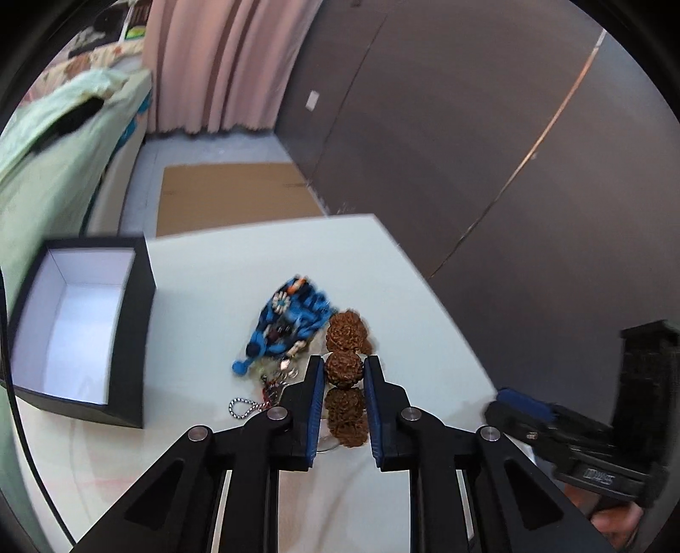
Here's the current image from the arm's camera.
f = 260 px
From this vantage point, how far off is the white table near (404, 298) in millimetres? Leave out the unit. 266
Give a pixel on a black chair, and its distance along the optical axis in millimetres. can't see any black chair
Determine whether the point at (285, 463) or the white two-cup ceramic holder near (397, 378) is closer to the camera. not in frame
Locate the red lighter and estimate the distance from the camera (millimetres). not in this picture
